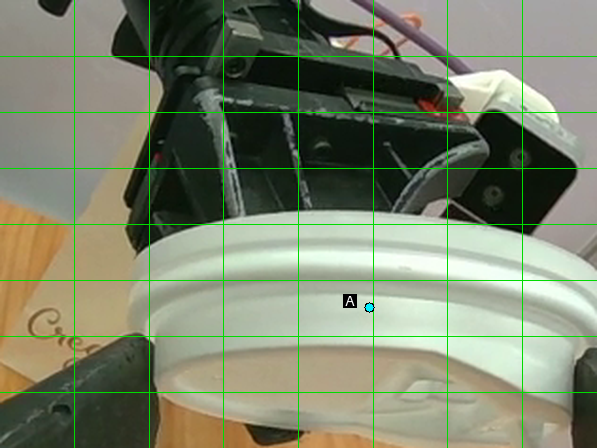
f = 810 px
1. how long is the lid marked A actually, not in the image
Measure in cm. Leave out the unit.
7.3
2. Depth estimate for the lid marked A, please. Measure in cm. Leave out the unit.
11.4
